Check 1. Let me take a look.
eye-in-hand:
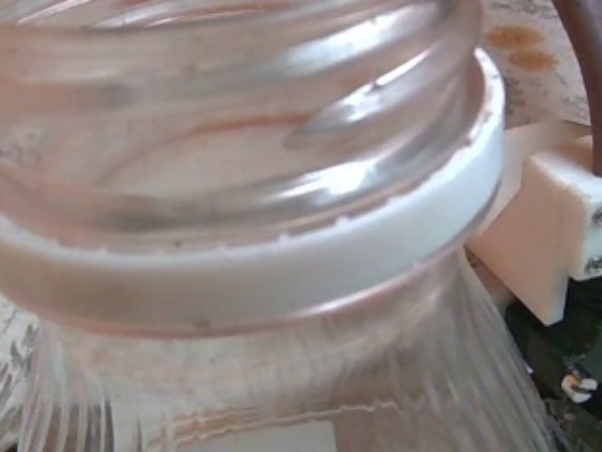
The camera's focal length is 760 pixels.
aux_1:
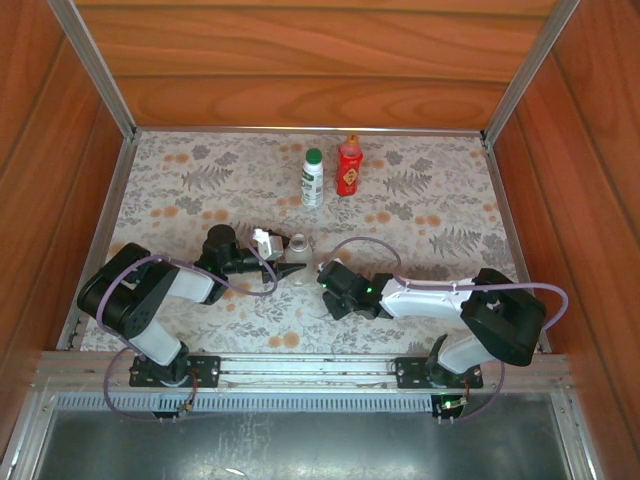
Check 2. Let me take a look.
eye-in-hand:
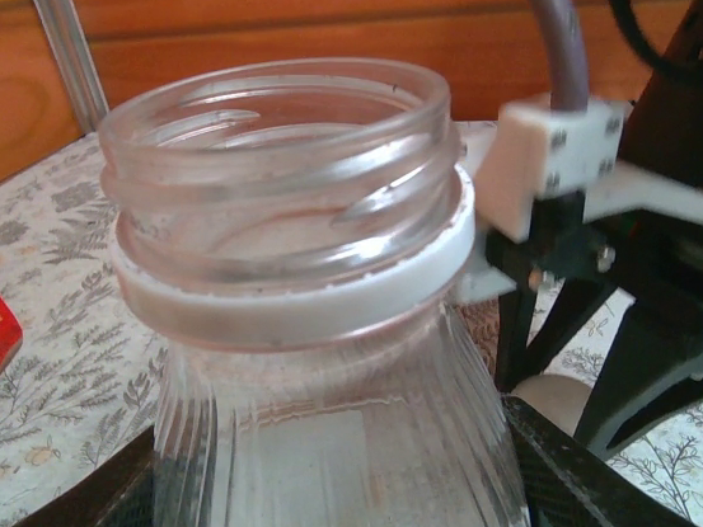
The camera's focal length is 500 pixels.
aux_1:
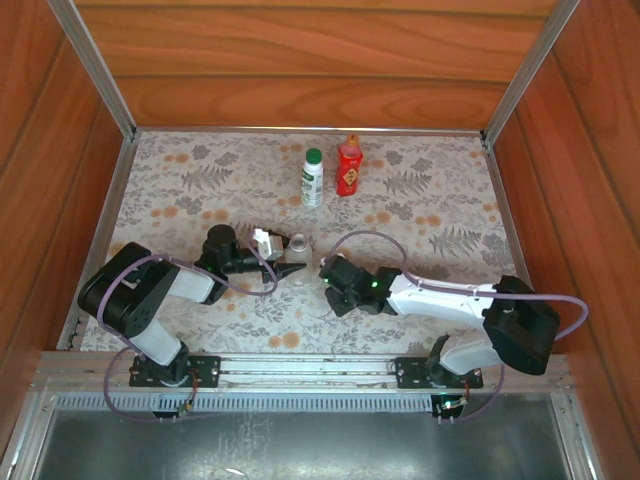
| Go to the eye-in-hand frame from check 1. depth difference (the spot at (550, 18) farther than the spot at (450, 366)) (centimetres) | 46 |
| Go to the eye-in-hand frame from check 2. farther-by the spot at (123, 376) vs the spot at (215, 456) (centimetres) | 22 |
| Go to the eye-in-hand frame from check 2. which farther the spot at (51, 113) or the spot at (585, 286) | spot at (51, 113) |
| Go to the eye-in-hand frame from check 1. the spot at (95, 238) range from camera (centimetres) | 7 |
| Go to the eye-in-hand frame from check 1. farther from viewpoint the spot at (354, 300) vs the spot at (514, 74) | spot at (514, 74) |
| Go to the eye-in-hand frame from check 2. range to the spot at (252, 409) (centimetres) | 7 |
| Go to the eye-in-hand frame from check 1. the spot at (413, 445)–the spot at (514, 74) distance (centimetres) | 43 |
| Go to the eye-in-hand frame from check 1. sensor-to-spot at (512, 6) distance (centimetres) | 56 |
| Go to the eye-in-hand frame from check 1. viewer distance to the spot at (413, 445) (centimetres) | 8 |
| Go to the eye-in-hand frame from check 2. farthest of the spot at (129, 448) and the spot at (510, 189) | spot at (510, 189) |
